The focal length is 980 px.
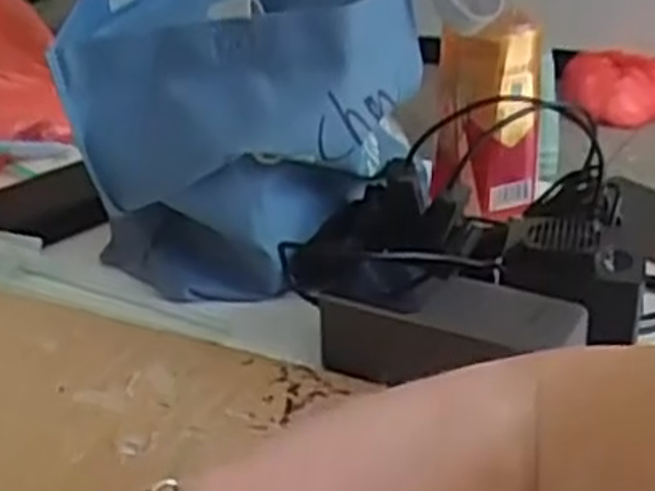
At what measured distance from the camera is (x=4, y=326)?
1.934ft

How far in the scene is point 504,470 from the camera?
30.8 cm

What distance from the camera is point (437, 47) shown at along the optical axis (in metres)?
0.637

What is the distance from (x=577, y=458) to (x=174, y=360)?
0.940 ft

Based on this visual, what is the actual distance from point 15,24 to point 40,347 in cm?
51.9

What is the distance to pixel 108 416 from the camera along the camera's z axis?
19.67 inches

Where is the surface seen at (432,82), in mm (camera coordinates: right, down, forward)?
(72, -112, 674)

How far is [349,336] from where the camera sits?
1.703 ft

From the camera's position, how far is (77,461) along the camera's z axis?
1.541 ft

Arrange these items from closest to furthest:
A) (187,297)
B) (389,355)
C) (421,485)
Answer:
(421,485) → (389,355) → (187,297)

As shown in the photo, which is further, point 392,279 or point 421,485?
point 392,279

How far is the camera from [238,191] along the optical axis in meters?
0.581

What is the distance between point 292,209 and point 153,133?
104mm

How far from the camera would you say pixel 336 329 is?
520mm

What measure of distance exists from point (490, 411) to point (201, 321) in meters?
0.308

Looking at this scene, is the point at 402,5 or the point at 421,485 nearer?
the point at 421,485

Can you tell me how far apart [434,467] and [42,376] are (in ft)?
0.991

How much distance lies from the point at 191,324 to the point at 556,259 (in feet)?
0.705

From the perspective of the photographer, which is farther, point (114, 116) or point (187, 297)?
point (187, 297)

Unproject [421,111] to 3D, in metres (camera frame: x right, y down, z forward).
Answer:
(0.067, -0.096, 0.705)

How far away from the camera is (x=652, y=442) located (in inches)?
12.29

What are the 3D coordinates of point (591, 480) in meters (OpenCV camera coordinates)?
(0.081, 0.073, 0.313)

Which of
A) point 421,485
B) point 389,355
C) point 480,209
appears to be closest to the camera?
point 421,485
